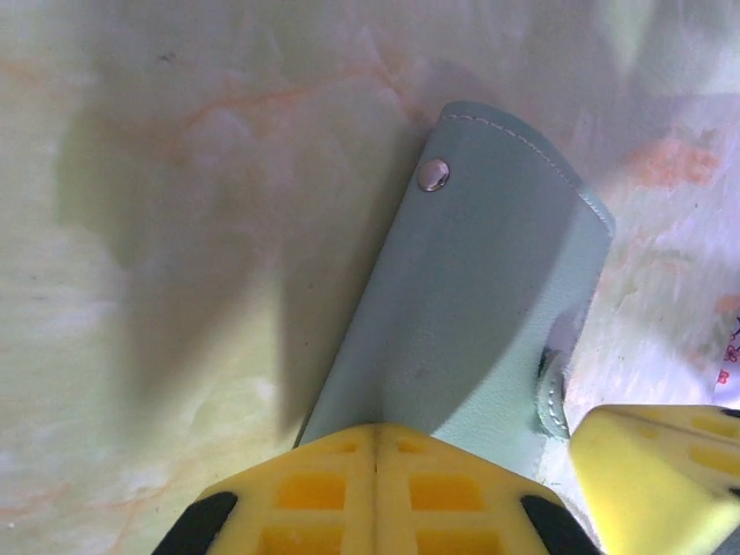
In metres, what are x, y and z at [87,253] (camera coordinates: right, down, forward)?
(-0.038, -0.003, 0.060)

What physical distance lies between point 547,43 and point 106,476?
0.463 feet

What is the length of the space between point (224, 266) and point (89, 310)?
0.067ft

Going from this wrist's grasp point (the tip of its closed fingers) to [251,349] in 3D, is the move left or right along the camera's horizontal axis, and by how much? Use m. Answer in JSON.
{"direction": "left", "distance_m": 0.022}

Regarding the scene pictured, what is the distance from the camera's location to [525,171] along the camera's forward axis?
0.312ft

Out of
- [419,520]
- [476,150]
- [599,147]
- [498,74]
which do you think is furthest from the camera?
[599,147]

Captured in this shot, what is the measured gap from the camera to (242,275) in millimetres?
77

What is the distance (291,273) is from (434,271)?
0.027m

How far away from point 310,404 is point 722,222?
376 mm

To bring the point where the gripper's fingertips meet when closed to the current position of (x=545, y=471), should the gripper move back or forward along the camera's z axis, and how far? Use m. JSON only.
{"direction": "forward", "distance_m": 0.108}

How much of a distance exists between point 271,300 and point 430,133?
0.051 metres

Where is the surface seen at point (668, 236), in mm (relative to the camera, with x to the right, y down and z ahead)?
(166, -23, 250)

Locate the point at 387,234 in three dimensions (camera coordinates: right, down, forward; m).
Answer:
(0.004, -0.009, 0.098)

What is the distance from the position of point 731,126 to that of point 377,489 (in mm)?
346

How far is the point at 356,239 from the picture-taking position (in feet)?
0.305

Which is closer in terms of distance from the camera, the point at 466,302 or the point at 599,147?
the point at 466,302

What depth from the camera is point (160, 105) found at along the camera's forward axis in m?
0.062

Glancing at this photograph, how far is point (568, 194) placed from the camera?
0.105 m

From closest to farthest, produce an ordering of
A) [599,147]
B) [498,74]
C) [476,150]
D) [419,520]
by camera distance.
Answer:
[419,520], [476,150], [498,74], [599,147]

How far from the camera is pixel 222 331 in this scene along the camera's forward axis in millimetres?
77

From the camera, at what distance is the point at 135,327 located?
67mm

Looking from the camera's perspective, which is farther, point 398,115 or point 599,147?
point 599,147

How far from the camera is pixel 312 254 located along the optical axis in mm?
86

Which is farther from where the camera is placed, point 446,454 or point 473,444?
point 473,444

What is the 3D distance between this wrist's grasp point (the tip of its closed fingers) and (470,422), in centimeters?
2.3

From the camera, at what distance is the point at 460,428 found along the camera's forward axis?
101 millimetres

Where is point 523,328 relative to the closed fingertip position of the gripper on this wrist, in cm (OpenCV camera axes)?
(3.5, -1.8, 1.1)
